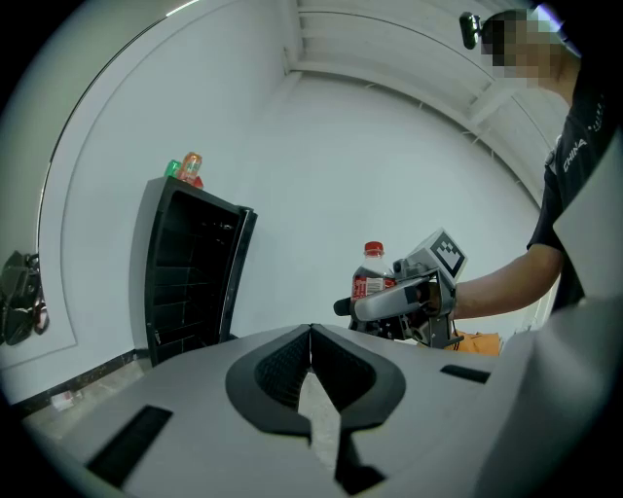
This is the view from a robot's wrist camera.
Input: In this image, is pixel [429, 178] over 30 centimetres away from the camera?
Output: yep
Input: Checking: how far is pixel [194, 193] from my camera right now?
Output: 41.3 centimetres
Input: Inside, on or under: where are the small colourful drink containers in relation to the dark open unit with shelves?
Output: On
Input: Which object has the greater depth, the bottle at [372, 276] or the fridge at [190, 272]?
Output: the fridge
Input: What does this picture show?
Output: A wide-angle view from a gripper shows a person in a dark shirt using another gripper device to hold a drink bottle, with a black shelved unit against a white wall.
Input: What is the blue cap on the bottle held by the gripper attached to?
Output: The cap is red, not blue.
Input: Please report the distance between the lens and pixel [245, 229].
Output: 65.2 centimetres
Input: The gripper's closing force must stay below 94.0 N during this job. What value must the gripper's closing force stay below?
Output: The closing force must stay below 94.0 N.
